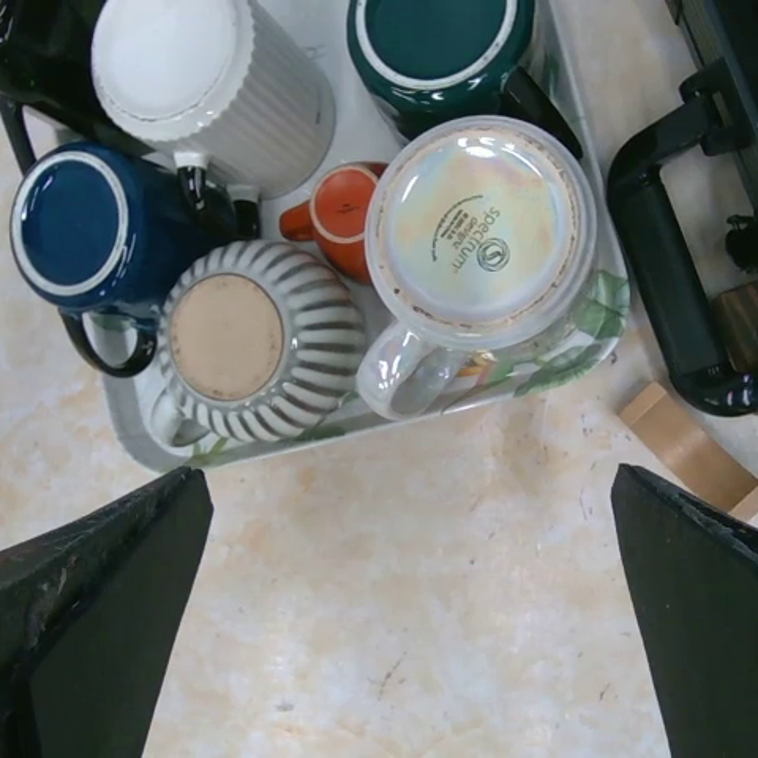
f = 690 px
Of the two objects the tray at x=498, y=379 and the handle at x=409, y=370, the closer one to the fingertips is the handle.
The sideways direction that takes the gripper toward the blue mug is left.
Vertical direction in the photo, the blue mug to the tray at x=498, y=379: down.
